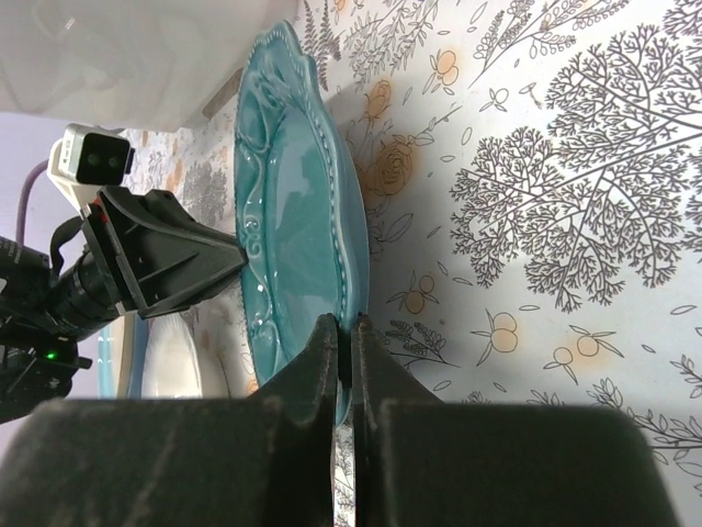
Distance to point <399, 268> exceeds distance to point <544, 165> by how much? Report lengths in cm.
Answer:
By about 5.5 centimetres.
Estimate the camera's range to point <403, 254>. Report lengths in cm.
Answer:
The camera is 20.4 centimetres from point <403, 254>.
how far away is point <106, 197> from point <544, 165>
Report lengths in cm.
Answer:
That's roughly 28.7 centimetres.
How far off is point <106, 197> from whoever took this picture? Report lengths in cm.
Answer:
Somewhere near 30.5 centimetres.
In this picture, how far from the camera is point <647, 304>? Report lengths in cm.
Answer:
I'd estimate 12.3 centimetres.
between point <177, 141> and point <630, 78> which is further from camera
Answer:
The farther one is point <177, 141>.
